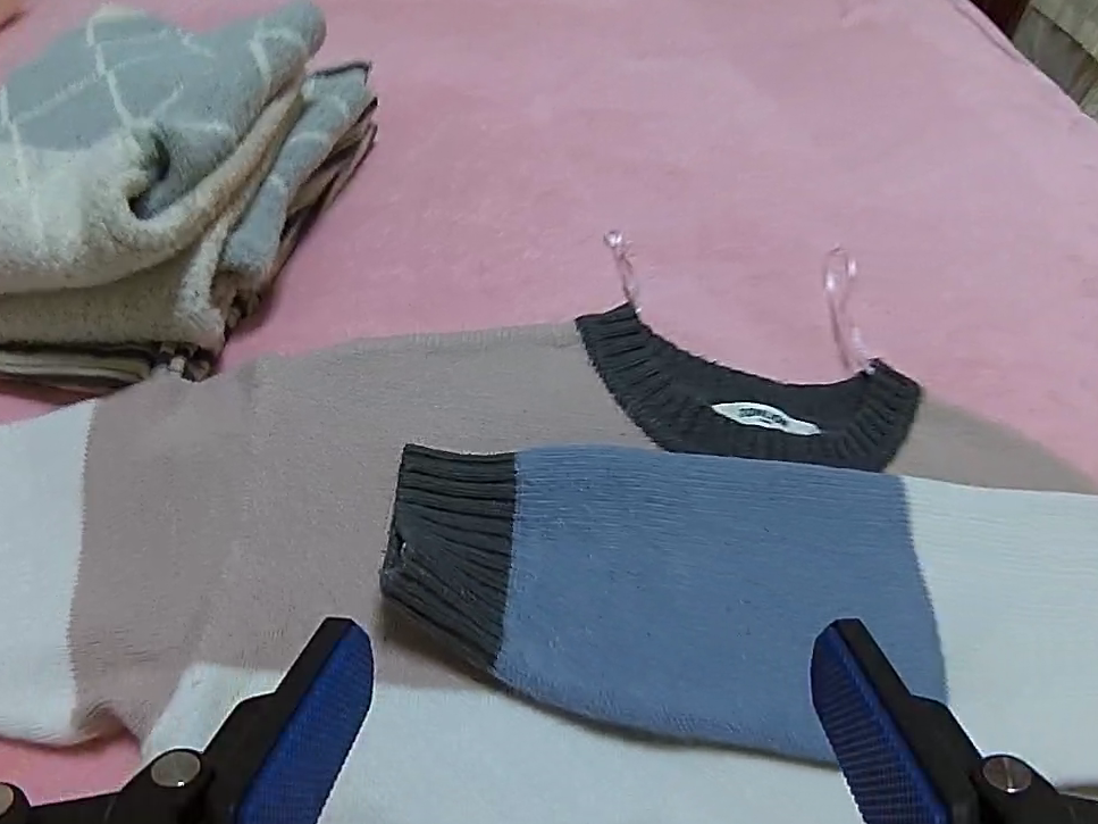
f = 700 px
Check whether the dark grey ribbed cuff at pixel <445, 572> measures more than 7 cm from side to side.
no
